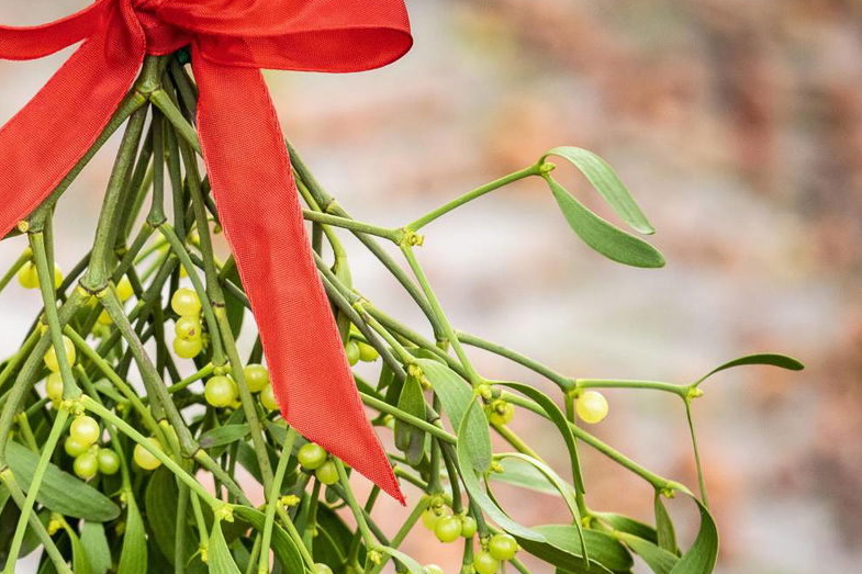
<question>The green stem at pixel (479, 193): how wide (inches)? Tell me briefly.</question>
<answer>Around 0.1 inches across.</answer>
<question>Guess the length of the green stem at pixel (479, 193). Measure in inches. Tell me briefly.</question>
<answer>Approximately 1.7 inches.</answer>
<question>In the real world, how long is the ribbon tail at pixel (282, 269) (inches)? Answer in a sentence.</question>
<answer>I'd say 5.0 inches.</answer>
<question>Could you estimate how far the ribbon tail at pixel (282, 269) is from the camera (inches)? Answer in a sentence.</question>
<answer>It's 24.4 inches away.</answer>
